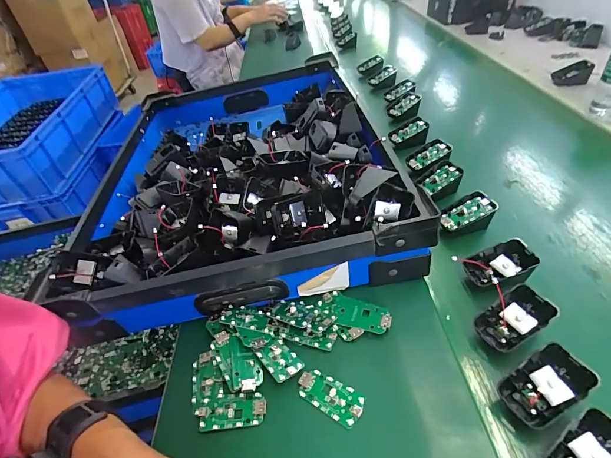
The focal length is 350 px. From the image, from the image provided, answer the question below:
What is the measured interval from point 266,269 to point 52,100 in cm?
163.9

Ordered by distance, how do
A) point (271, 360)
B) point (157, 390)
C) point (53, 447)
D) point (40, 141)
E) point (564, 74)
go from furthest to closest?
point (40, 141) → point (564, 74) → point (157, 390) → point (271, 360) → point (53, 447)

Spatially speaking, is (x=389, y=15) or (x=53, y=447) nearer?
(x=53, y=447)

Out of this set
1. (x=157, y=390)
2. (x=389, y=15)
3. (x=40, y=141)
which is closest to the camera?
(x=157, y=390)

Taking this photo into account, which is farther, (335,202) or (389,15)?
(389,15)

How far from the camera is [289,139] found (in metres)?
0.630

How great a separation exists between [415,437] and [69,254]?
413 mm

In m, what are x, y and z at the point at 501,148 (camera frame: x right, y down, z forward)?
(1.109, -0.457, 1.960)

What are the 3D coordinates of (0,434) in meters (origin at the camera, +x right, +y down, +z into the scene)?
(-0.234, 0.158, 0.267)

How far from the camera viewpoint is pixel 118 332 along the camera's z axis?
1.354ft

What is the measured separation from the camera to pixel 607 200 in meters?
0.638

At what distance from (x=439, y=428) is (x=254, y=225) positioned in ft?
0.919

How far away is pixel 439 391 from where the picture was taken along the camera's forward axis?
1.029 feet

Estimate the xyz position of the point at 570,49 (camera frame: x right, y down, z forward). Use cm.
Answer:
(72.6, -49.2, 95.0)

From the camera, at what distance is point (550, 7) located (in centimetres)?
109.7

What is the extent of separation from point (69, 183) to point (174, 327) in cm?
87.4

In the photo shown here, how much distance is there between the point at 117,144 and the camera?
1.278 meters

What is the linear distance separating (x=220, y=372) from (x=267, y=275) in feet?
0.357

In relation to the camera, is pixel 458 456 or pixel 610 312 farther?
pixel 610 312

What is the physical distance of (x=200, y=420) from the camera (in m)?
0.325

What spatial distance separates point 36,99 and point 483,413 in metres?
1.941

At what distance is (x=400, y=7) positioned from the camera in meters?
1.857

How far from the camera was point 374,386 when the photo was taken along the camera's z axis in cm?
32.2
